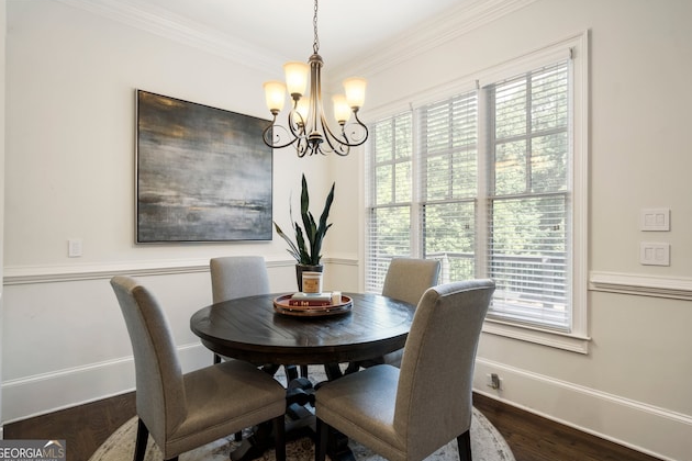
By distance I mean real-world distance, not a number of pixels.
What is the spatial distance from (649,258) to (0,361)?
138 inches

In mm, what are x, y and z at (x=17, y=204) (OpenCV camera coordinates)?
(-2062, -162, 2294)

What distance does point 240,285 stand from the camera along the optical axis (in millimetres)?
2627

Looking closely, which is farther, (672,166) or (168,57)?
(168,57)

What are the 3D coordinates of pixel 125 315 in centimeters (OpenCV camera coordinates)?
(-92, 36, 153)

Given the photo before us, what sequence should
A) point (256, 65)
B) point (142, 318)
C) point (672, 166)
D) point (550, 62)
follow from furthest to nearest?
1. point (256, 65)
2. point (550, 62)
3. point (672, 166)
4. point (142, 318)

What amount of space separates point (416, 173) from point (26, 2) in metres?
2.95

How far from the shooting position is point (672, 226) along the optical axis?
1.88m

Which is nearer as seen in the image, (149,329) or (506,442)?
(149,329)

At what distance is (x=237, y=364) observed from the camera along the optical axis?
1866 millimetres

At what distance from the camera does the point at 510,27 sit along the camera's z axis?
2.53 metres

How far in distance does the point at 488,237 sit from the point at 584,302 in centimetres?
73

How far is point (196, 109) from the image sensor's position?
300cm

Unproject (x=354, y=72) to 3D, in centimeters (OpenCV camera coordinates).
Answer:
(8, -159, 367)

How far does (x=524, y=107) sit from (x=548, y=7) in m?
0.62

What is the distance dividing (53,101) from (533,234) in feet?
10.8

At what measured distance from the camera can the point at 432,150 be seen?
3.05 m

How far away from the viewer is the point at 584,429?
2.16 m

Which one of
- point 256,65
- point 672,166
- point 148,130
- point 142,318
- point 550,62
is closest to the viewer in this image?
point 142,318

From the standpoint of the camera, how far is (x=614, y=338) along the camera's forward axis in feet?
6.83

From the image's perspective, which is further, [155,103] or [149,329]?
[155,103]

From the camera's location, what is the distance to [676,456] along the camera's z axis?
186 cm

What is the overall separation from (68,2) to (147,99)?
73cm
